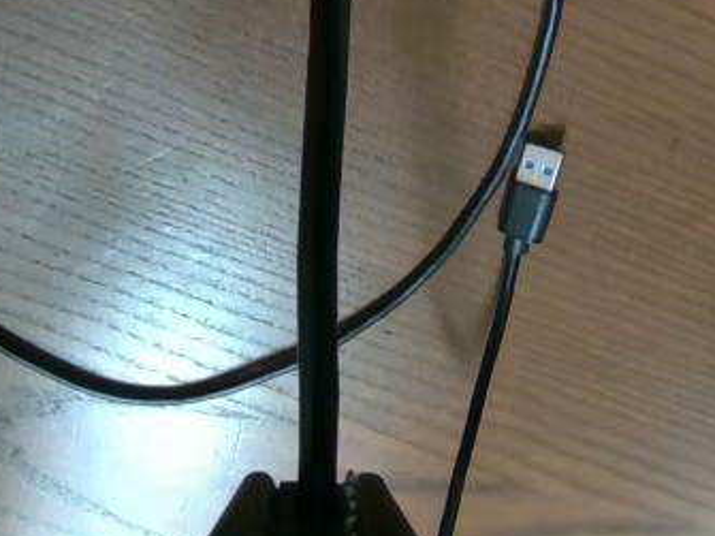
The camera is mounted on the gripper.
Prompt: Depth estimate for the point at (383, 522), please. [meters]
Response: Roughly 0.078 m from the viewpoint.

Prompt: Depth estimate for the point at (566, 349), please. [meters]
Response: Roughly 0.256 m from the viewpoint.

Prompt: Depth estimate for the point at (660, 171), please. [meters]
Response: Roughly 0.228 m from the viewpoint.

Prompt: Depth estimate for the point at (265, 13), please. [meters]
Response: Roughly 0.190 m from the viewpoint.

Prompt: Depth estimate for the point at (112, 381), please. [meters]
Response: Roughly 0.239 m from the viewpoint.

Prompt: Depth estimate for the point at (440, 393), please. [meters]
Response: Roughly 0.259 m from the viewpoint.

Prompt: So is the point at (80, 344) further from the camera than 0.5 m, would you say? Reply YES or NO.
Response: NO

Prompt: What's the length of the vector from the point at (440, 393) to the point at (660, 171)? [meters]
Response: About 0.107 m, straight-line.

